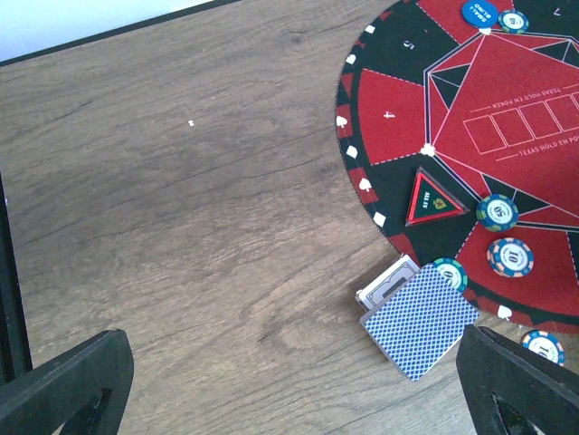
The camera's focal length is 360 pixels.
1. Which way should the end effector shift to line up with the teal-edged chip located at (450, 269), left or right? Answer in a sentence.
Relative to the end effector, the teal-edged chip located at (450, 269) falls on the right.
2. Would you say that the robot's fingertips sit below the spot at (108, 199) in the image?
Yes.
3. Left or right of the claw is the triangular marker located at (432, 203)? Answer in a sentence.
To bring the tool in line with the triangular marker located at (432, 203), nudge it right.
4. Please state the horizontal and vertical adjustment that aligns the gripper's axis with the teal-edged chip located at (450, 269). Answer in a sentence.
The sideways and vertical offset from the gripper's axis to the teal-edged chip located at (450, 269) is 15.9 cm right and 12.3 cm down.
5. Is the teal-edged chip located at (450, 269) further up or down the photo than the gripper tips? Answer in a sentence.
The teal-edged chip located at (450, 269) is further up in the photo.
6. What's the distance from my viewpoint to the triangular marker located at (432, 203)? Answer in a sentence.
The camera is separated from the triangular marker located at (432, 203) by 37.9 cm.
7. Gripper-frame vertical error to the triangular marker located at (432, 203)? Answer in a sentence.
The gripper's vertical error to the triangular marker located at (432, 203), expressed in its own frame, is 7.1 cm down.
